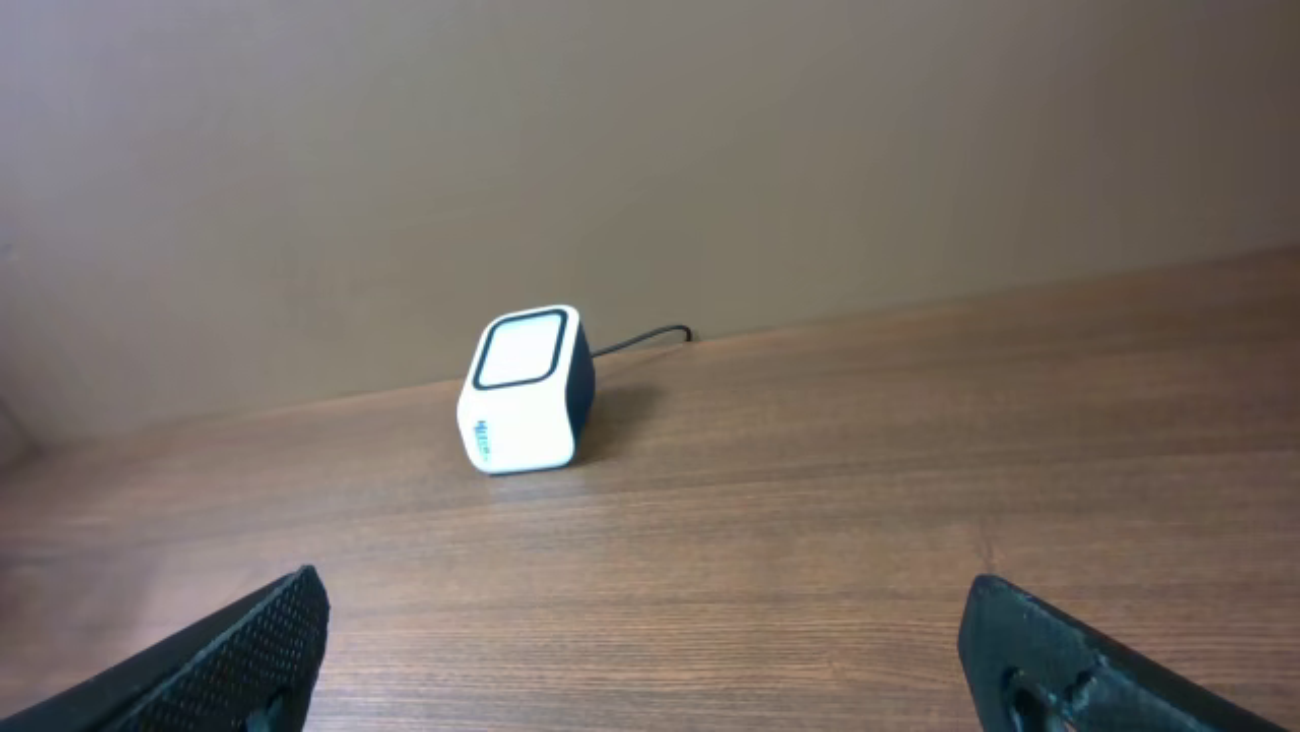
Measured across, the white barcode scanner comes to 106 mm.
